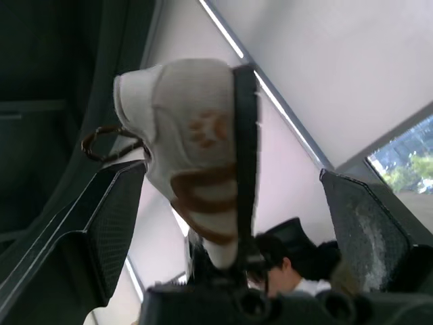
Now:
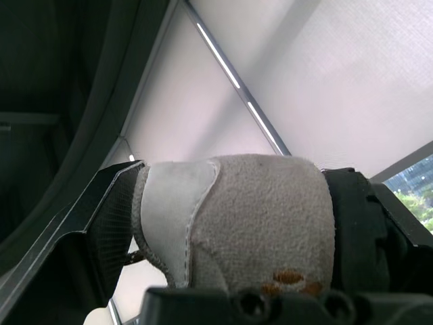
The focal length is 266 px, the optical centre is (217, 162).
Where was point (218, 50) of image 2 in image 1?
[218, 17]
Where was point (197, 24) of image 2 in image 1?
out of view
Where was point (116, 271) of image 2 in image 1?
on the gripper
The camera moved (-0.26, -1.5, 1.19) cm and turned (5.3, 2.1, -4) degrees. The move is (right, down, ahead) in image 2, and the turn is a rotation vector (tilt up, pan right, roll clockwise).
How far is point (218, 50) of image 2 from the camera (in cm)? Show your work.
Match in image 1: (218, 17)
Lens distortion: small
Without the rotation = (218, 17) rotated by (-5.3, -2.1, 4) degrees = (217, 48)
Shift in y = 48 - 50 = -2 px, too small to triangulate
Depth by eye ≈ 112.3 cm
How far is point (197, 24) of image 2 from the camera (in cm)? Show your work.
Match in image 1: out of view, so can't triangulate
Depth by eye ≈ 115.4 cm
